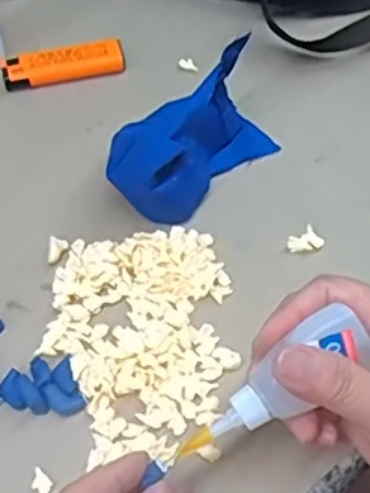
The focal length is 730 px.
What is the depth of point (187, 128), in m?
0.393
